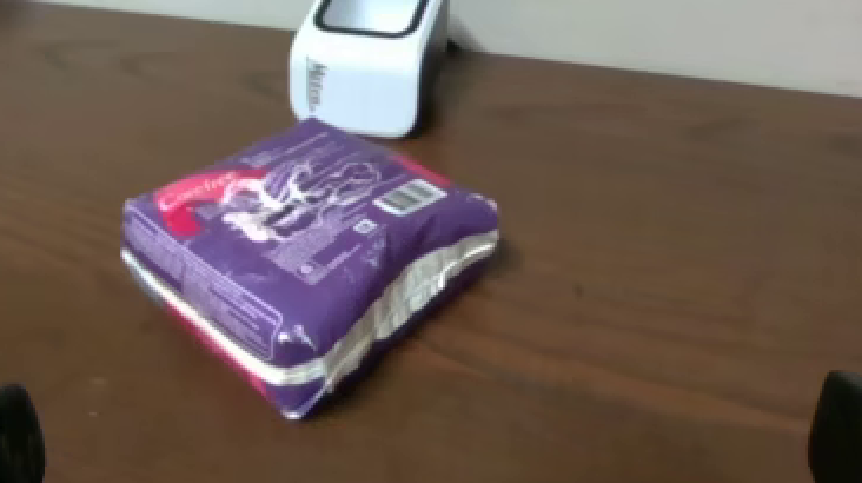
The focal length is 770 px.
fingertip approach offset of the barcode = 233 mm.
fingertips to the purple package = 217 mm.
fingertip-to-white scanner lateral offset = 31 mm left.
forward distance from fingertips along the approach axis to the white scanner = 404 mm.
